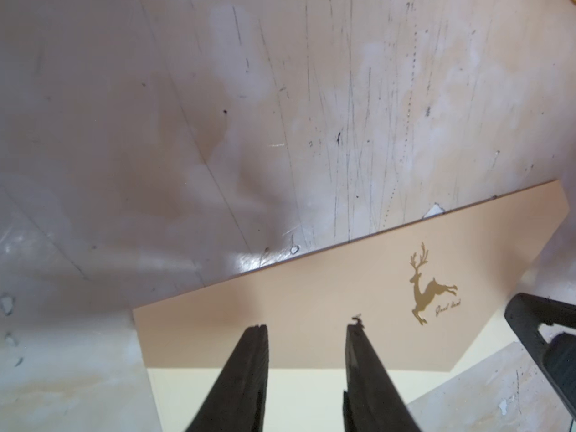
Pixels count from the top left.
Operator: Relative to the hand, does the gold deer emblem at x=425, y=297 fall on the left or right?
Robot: right
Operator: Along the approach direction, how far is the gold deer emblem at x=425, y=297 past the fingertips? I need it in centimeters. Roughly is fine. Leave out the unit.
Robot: 5
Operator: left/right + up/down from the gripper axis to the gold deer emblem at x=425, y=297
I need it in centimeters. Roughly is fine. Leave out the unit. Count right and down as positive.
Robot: [6, 4]
